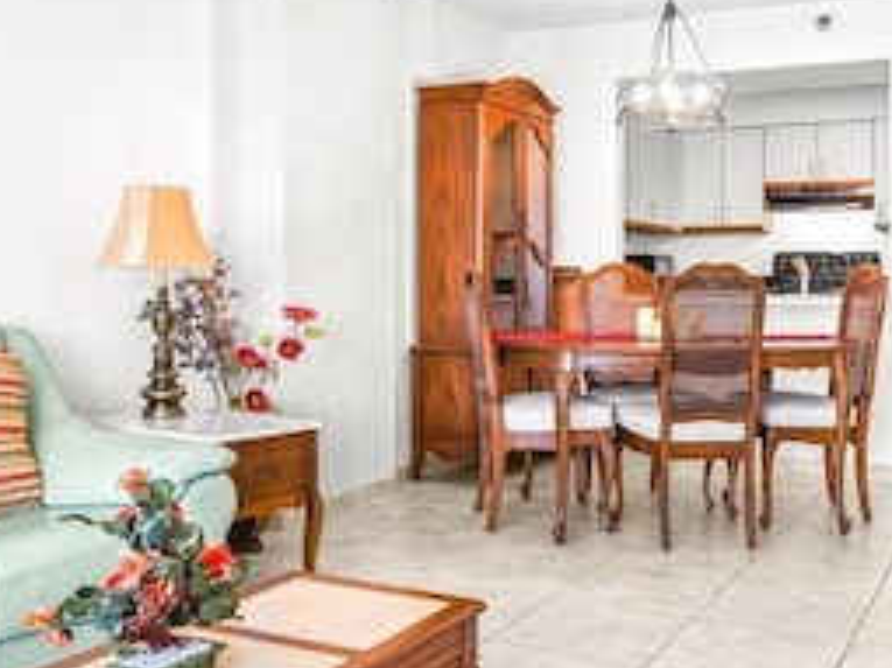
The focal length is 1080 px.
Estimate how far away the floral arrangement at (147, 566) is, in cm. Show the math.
Edges: (25, 616), (235, 615)
Physical size: about 32.7 cm
Size in pixels = sqrt((235 - 25)^2 + (616 - 615)^2) = 210 px
Distance = focal length * physical size / size in pixels = 1080 * 32.7 / 210 = 168.2 cm
